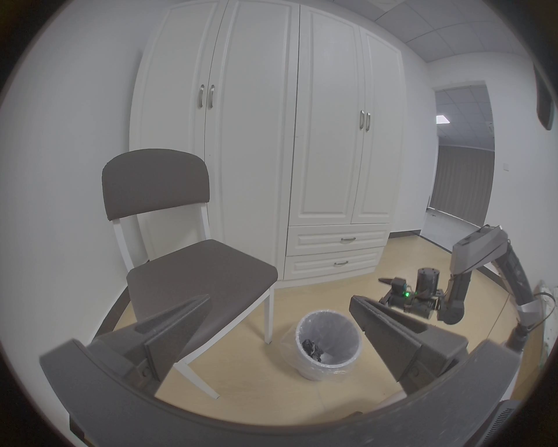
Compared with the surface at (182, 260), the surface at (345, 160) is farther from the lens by 273 millimeters.
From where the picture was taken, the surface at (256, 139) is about 610 millimeters away.
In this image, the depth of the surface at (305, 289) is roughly 952 millimeters.
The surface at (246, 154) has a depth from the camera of 625 millimeters.
